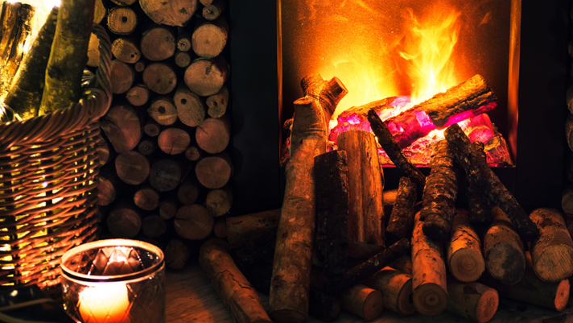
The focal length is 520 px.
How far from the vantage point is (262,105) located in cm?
232

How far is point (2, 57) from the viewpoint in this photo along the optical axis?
188cm

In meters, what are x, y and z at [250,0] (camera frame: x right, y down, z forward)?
(-0.16, -0.70, 2.25)

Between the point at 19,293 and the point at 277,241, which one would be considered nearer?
the point at 19,293

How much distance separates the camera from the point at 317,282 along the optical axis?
77.0 inches

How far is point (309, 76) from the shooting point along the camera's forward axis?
2634 millimetres

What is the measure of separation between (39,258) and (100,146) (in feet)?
2.73

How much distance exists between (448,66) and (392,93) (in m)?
0.31

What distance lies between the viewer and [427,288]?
1716 mm

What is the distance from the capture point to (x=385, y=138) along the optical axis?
7.51ft

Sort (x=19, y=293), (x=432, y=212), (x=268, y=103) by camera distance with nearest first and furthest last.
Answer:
(x=19, y=293)
(x=432, y=212)
(x=268, y=103)

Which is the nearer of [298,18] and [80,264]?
[80,264]

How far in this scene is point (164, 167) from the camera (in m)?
2.27

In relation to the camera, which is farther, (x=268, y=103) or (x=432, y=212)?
(x=268, y=103)

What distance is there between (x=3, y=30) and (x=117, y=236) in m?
0.97

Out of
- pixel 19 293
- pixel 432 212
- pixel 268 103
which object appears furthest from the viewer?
pixel 268 103

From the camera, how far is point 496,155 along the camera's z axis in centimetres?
236

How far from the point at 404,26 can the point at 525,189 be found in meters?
0.98

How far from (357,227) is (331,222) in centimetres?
13

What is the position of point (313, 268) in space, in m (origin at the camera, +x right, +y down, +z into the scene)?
(0.10, 0.41, 2.02)

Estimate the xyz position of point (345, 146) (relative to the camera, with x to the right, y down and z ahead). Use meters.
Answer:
(0.25, -0.06, 2.19)

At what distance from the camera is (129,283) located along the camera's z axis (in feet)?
4.17

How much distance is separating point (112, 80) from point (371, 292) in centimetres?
136
